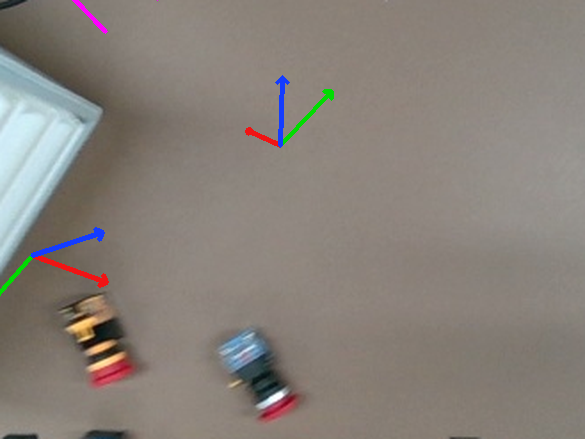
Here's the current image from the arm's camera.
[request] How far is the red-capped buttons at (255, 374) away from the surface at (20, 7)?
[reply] approx 385 mm
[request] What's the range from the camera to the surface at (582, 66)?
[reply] The depth is 625 mm.
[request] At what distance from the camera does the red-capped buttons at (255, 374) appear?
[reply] The depth is 595 mm.
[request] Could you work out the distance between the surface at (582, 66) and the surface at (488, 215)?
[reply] Just about 161 mm.
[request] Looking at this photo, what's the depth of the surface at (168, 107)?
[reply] Roughly 616 mm.
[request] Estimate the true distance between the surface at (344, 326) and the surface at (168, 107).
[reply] That's roughly 252 mm.
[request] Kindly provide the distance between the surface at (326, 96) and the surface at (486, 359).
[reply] My estimate is 279 mm.
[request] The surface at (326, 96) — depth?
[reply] Somewhere near 619 mm.
